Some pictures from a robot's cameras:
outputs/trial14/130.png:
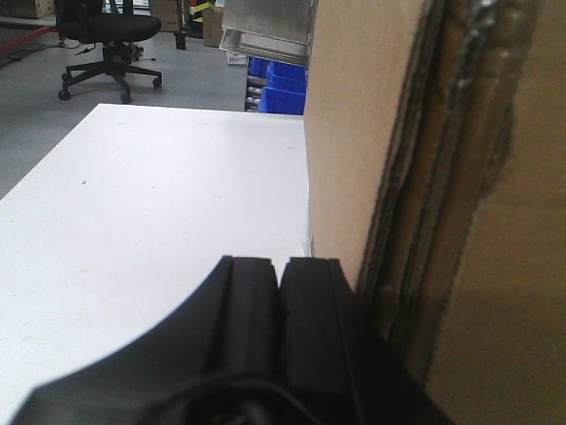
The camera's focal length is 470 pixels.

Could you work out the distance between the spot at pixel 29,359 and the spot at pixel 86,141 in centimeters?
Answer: Around 36.7 cm
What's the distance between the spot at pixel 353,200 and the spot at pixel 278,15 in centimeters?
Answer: Around 65.7 cm
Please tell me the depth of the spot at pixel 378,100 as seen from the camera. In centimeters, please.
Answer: Around 11.1 cm
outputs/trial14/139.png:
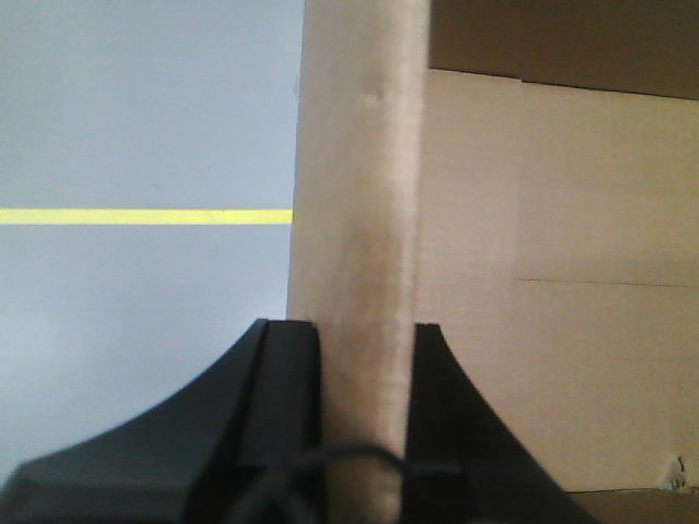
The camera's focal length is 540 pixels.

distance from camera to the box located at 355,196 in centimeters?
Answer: Around 8.7 cm
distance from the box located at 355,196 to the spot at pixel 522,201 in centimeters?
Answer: Around 26.8 cm
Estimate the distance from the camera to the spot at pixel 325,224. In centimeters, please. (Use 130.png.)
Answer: Around 18.5 cm
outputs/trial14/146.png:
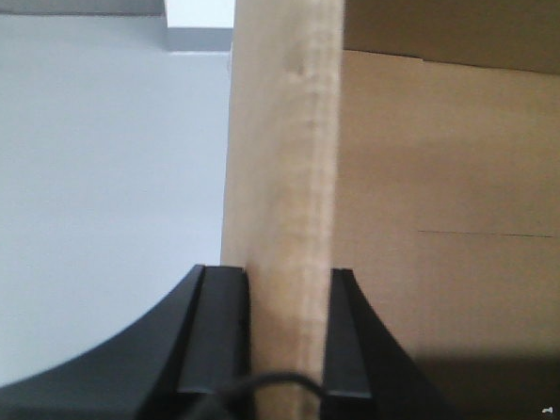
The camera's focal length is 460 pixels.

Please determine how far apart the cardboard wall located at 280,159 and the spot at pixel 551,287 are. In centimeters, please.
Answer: Around 35.5 cm
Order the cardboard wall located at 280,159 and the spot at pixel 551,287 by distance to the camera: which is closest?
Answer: The cardboard wall located at 280,159
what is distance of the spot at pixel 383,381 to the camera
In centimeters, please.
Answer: Around 7.4 cm
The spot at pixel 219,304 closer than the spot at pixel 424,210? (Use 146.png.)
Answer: Yes
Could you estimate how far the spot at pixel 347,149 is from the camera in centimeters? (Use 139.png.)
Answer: Around 9.6 cm
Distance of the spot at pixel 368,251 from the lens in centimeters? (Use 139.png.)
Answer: Around 8.0 cm
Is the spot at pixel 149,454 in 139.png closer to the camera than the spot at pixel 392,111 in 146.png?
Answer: Yes
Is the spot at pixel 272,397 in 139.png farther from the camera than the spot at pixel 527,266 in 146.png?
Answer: No
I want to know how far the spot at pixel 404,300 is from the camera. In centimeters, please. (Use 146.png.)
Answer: Around 34.2 cm
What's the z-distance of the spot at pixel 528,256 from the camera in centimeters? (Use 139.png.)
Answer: Around 34.0 cm
